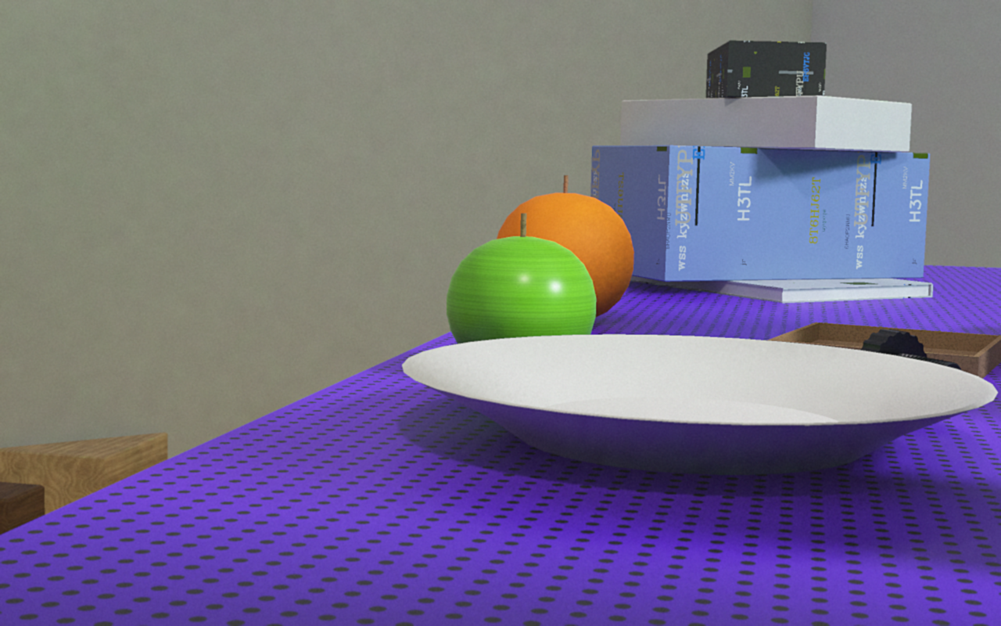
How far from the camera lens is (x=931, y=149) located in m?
4.51

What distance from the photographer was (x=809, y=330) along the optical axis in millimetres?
709

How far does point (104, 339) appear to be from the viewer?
3551mm

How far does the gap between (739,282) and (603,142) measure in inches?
136.71

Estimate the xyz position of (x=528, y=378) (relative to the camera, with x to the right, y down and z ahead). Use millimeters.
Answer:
(10, 24, 519)

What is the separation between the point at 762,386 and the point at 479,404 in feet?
0.52

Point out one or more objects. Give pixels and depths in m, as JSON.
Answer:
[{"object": "box", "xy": [769, 123], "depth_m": 0.990}]

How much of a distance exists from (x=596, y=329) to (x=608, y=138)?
3714 mm

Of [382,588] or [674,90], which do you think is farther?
[674,90]

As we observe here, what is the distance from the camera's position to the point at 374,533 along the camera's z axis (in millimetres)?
341

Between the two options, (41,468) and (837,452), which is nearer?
(837,452)

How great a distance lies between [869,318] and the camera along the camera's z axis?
2.837ft

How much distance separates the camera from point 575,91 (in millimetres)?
4336

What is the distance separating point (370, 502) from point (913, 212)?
0.78 meters

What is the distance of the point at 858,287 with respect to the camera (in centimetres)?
99.0

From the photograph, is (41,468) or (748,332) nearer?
(748,332)

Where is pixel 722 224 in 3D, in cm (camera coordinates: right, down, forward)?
(15.9, -6.3, 99.5)

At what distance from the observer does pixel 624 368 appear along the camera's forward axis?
543mm
